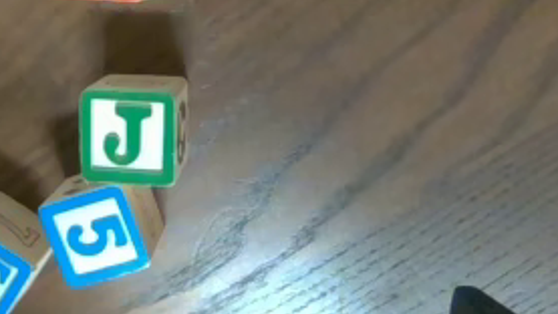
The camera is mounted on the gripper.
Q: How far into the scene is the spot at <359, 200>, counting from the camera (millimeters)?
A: About 239 mm from the camera.
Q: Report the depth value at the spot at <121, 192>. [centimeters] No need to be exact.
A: The spot at <121, 192> sits about 21 cm away.
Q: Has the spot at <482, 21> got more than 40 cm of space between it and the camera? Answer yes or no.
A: No
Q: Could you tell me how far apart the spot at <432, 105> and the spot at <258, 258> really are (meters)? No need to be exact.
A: Straight line: 0.08 m.
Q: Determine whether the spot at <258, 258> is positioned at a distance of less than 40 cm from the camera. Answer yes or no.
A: Yes
